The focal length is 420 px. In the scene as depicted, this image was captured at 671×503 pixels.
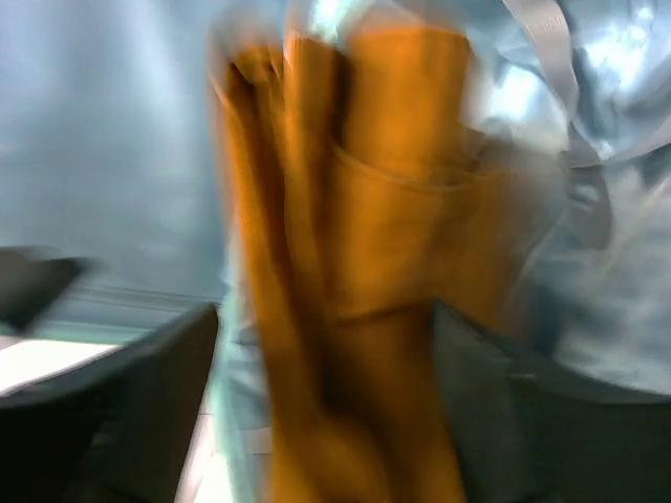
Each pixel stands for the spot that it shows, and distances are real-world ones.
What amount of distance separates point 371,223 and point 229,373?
0.35 m

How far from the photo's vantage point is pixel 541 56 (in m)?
0.24

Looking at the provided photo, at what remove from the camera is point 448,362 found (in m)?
0.12

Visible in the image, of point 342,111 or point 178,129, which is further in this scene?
point 178,129

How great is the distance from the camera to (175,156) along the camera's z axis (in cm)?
38.6

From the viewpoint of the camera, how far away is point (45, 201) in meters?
0.38

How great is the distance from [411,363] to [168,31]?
338mm

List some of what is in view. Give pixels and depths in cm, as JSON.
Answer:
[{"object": "cloth", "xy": [388, 211], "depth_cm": 12.7}]

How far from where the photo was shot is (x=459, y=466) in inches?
4.30

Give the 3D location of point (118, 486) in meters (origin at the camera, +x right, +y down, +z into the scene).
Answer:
(-0.042, 0.045, 0.079)

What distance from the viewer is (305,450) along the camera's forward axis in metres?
0.13

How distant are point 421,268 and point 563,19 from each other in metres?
0.19

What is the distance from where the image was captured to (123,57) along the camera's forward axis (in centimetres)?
33.7

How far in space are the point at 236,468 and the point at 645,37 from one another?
0.39m

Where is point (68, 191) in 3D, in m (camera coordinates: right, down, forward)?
(-0.246, -0.058, 0.375)

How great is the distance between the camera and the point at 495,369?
8.4 cm

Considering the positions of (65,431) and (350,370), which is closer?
(65,431)

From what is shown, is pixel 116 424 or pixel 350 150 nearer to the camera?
pixel 116 424
